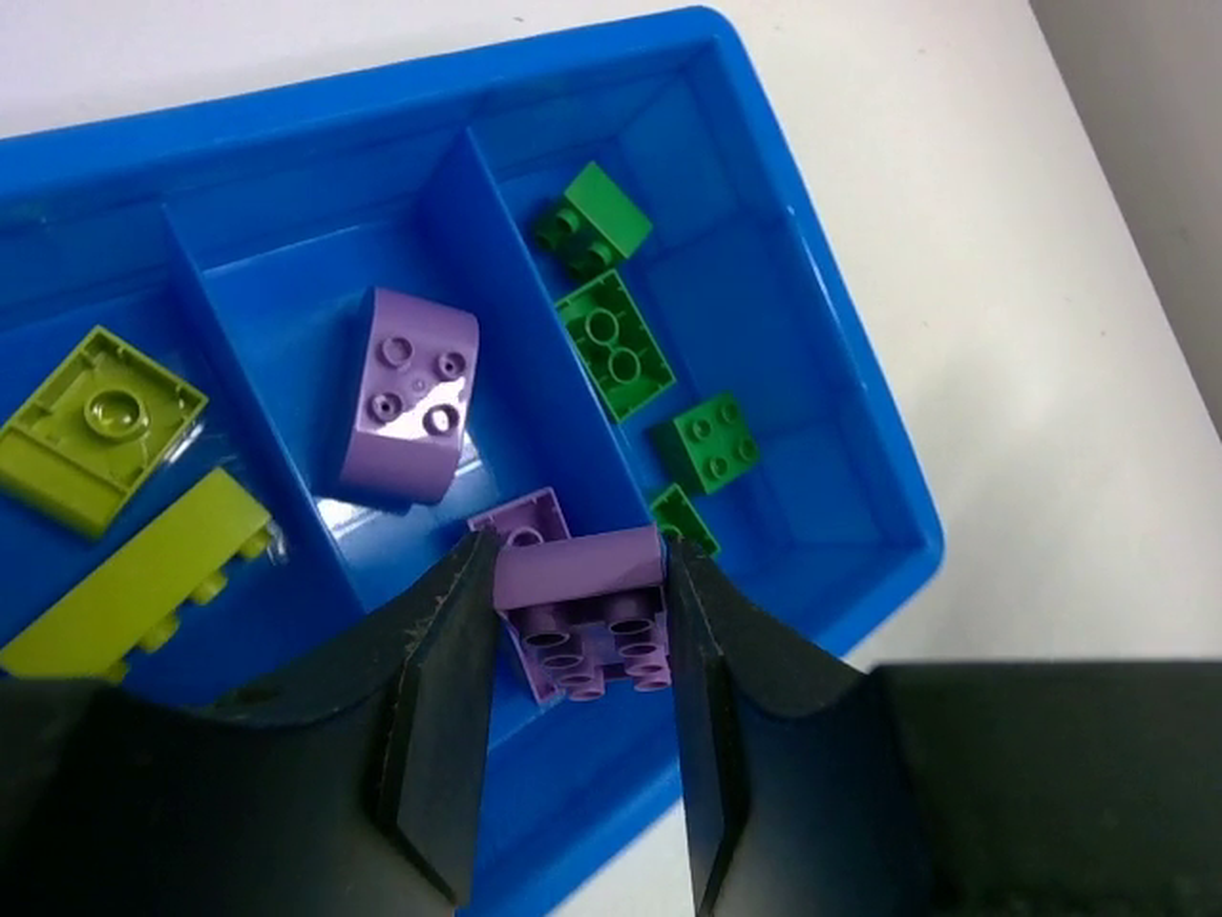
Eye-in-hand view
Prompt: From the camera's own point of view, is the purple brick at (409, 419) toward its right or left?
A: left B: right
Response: A: left

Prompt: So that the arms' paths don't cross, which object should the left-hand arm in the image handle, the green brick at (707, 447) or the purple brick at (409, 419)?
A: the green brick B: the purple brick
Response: B: the purple brick

